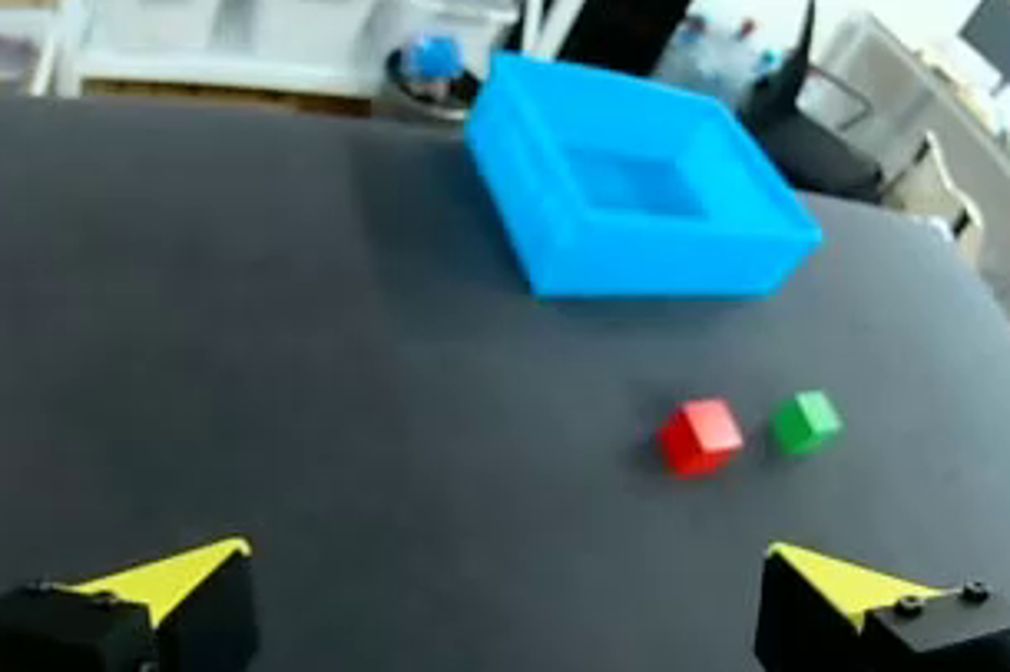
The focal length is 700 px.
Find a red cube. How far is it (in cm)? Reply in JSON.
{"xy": [700, 432], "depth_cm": 36.3}
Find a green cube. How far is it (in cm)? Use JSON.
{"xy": [803, 422], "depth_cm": 41.3}
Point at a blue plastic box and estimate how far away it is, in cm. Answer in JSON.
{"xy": [634, 190], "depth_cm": 55.2}
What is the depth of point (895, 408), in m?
0.513
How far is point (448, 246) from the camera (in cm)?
42.5
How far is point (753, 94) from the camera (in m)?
1.758
